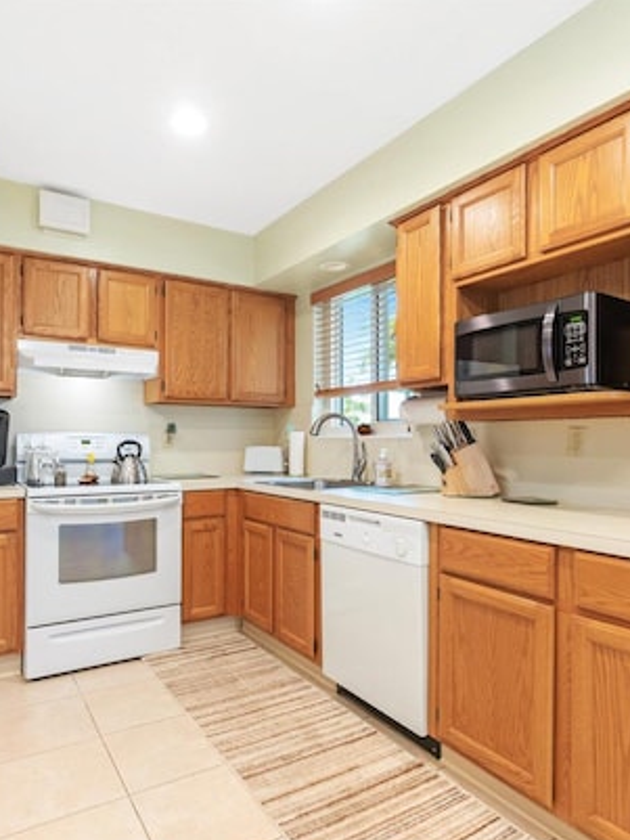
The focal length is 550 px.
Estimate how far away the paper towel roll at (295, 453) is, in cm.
383.8
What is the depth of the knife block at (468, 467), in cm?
242.8
